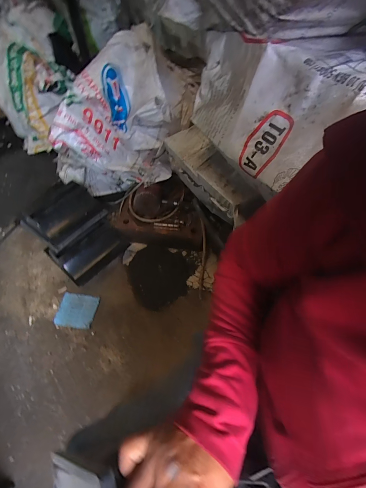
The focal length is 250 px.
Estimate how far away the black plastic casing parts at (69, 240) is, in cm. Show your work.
Endpoints: (48, 190), (108, 264)
Real size ≈ 37.1 cm
Apparent size = √((108 − 48)² + (264 − 190)²) = 95 px
Depth = focal length × real size / apparent size = 250 × 37.1 / 95 = 97.6 cm
